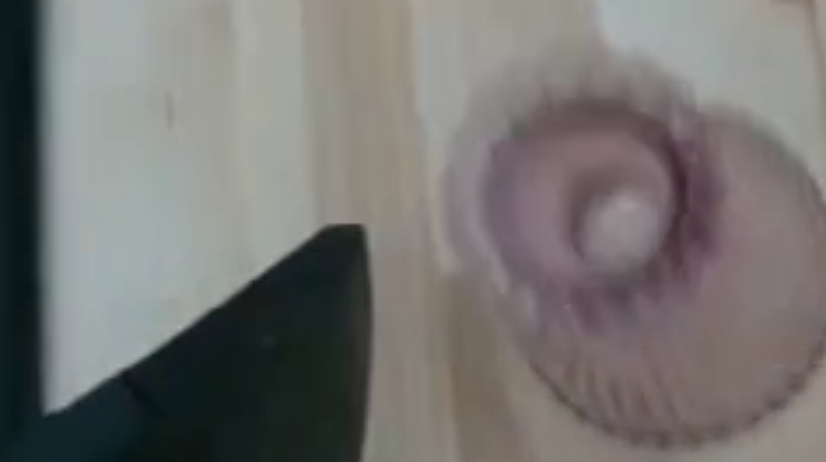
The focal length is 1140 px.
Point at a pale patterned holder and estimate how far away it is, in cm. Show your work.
Position in the image: (642, 218)
Edge pixels: (490, 93), (790, 393)
Apparent size = sqrt((790 - 490)^2 + (393 - 93)^2) = 424 px
Real size: about 8.9 cm
Depth = focal length * real size / apparent size = 1140 * 8.9 / 424 = 23.9 cm
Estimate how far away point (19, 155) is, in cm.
28.5
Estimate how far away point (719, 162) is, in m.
0.24
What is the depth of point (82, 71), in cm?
28.6
